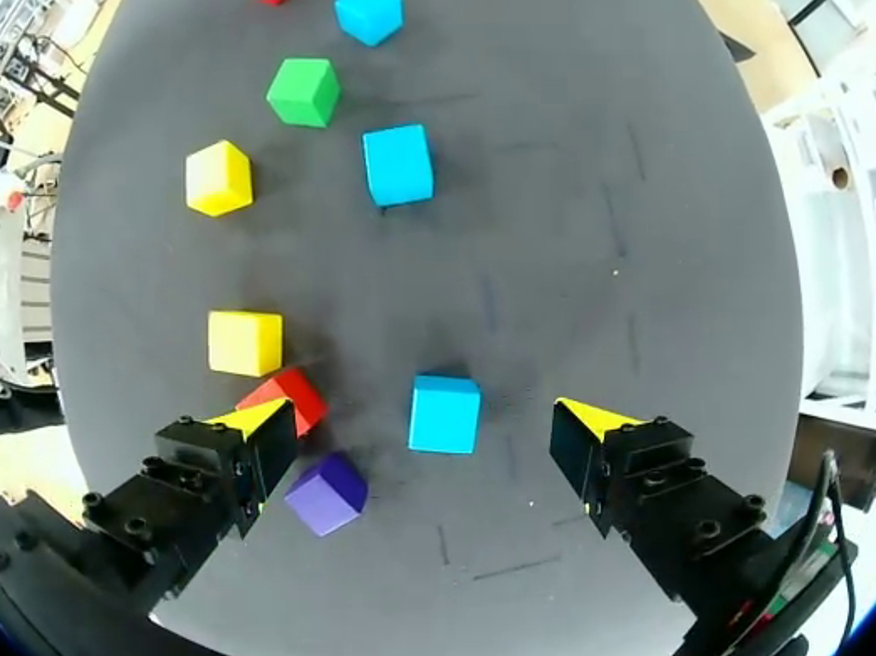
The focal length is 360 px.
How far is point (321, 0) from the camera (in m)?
0.20
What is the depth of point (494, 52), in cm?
19.4
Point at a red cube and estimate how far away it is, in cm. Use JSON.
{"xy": [302, 396], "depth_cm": 16.2}
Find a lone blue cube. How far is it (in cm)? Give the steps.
Pixel: (445, 415)
Edge pixels: (412, 411), (479, 418)
Size in pixels = √((479 − 412)² + (418 − 411)²) = 67 px
Real size ≈ 3.0 cm
Distance from the camera = focal length × real size / size in pixels = 360 × 3.0 / 67 = 16.1 cm
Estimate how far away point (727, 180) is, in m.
0.19
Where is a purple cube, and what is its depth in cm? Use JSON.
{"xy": [328, 494], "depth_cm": 14.4}
